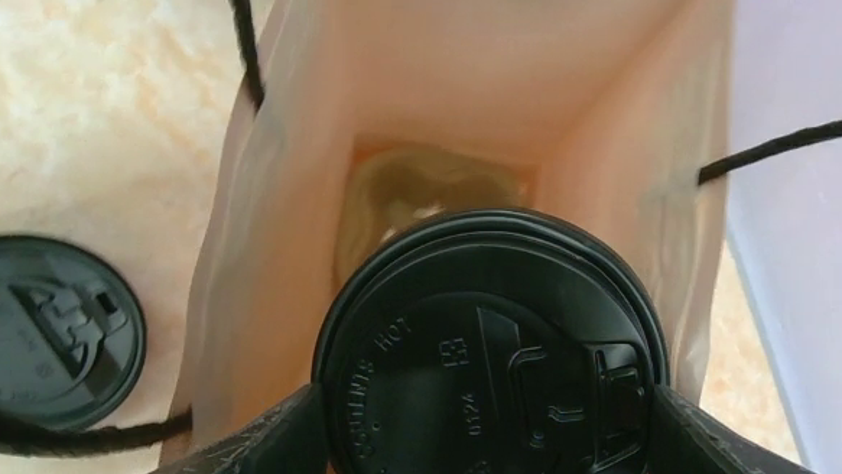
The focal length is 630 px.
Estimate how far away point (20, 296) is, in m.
0.281
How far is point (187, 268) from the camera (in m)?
0.367
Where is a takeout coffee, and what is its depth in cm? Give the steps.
Pixel: (472, 385)
Endpoints: (318, 345), (650, 420)
Apparent size = sqrt((650 - 318)^2 + (420 - 345)^2) = 340 px
Actual size: about 7.7 cm
Distance from the camera = focal length * actual size / apparent size = 630 * 7.7 / 340 = 14.3 cm
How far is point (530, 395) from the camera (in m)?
0.140
